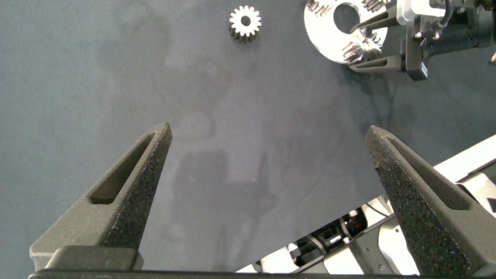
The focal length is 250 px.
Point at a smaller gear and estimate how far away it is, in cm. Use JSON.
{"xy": [245, 18], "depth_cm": 34.5}
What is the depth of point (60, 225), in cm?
6.8
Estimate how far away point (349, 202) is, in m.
0.39
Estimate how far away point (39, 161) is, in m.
0.31
